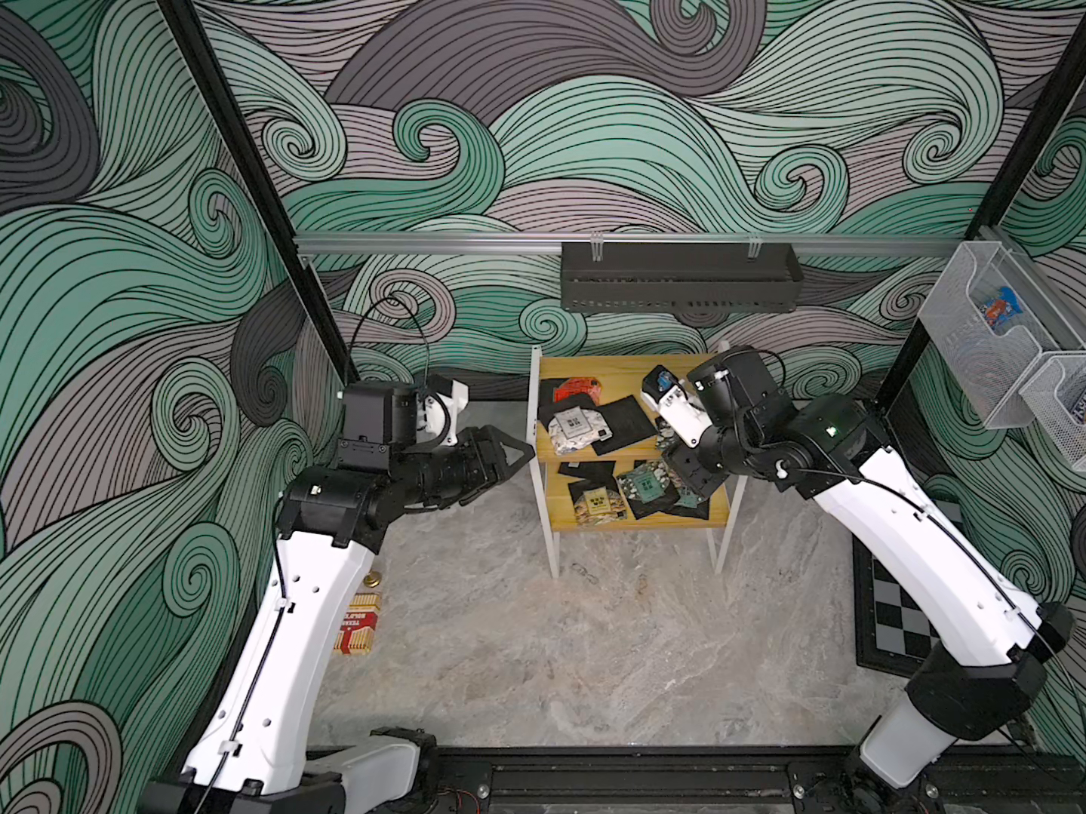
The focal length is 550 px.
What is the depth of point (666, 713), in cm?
82.0
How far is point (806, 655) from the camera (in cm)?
87.4
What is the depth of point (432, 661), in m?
0.87
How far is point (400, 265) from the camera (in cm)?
102.7
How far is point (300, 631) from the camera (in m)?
0.41
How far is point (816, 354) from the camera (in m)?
1.19
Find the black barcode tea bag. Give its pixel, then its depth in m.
(594, 478), 0.901 m
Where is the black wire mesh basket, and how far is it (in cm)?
(604, 277), 97.1 cm
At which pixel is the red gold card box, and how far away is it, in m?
(358, 620), 0.890 m
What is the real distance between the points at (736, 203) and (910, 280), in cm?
39.1
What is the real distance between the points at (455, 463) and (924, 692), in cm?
48.9
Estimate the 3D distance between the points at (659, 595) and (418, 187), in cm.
79.9
